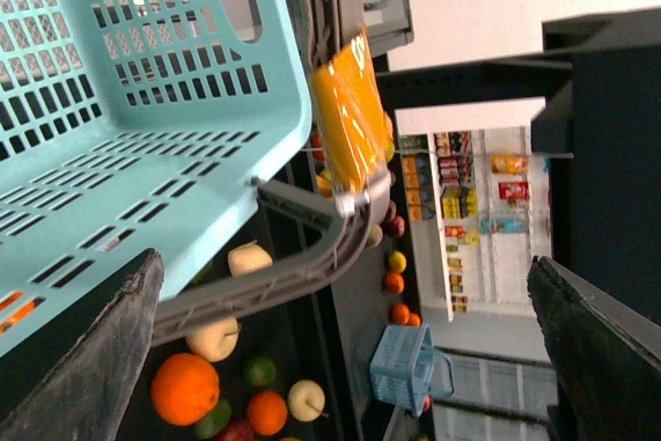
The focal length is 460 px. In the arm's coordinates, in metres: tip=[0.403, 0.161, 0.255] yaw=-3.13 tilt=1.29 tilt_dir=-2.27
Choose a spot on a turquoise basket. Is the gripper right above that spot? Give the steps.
Turquoise basket: at (74, 63)
Where the gripper would land: left of the picture
Error right in the picture ~ 0.152 m
Error up in the picture ~ 0.193 m
Picture right, in the arm's axes = (cos(yaw), sin(yaw)) = (cos(-3.13), sin(-3.13)) = (-1.000, -0.012)
Picture up, in the arm's axes = (-sin(yaw), cos(yaw)) = (0.012, -1.000)
Move = error right * picture right + error up * picture up = 0.152 * (-1.000, -0.012) + 0.193 * (0.012, -1.000) = (-0.150, -0.195) m
Target = tip + move = (0.403, 0.161) + (-0.150, -0.195) = (0.253, -0.034) m
Distance to move = sqrt((-0.150)**2 + (-0.195)**2) = 0.246 m
Lined up (within 0.02 m)? 0.246 >= 0.02, so no
